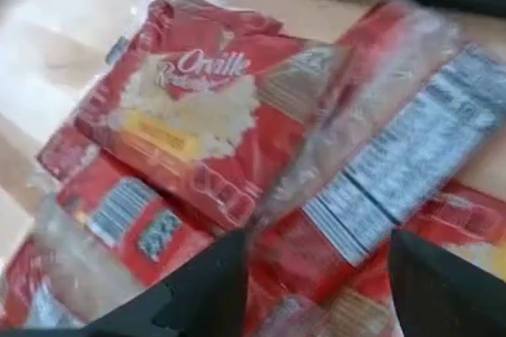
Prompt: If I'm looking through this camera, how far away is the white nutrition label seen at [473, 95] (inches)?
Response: Roughly 7.2 inches from the viewpoint.

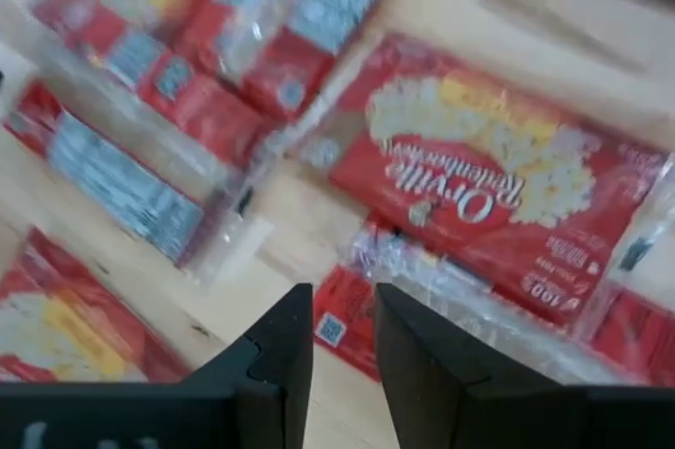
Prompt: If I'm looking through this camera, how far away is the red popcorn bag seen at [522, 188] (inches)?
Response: Roughly 7.6 inches from the viewpoint.

